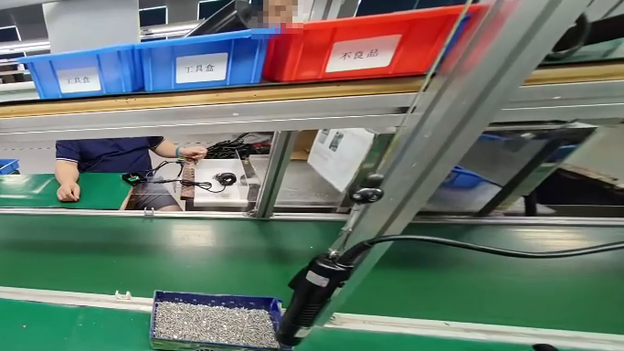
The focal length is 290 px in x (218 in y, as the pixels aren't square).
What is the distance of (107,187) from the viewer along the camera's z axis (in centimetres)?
102.1

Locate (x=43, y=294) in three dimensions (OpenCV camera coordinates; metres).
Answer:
(-0.497, 0.328, 0.410)

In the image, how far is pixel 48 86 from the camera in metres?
0.270

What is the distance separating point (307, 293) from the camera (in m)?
0.378

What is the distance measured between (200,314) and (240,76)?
1.711 ft

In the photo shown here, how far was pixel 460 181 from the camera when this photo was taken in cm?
147.3

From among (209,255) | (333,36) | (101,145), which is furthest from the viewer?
(101,145)

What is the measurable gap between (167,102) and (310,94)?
147 mm

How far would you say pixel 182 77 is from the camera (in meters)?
0.318

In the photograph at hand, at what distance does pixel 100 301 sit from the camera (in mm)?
452

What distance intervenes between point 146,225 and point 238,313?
449 mm

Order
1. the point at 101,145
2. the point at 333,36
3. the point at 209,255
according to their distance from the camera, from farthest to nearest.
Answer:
the point at 101,145
the point at 209,255
the point at 333,36

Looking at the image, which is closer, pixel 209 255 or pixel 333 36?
pixel 333 36

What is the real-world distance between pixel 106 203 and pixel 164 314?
643mm

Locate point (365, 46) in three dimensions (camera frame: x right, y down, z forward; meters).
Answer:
(0.035, -0.150, 0.360)

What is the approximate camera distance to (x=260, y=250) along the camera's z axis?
2.899 feet

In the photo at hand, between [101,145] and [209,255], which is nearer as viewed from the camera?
[209,255]

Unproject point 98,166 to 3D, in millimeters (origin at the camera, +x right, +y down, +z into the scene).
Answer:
(-890, -114, 1175)

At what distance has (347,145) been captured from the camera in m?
1.095

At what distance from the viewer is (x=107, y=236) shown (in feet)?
2.379

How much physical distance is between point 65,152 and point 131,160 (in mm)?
316

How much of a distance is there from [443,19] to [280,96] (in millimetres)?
126

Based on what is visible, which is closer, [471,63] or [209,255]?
[471,63]
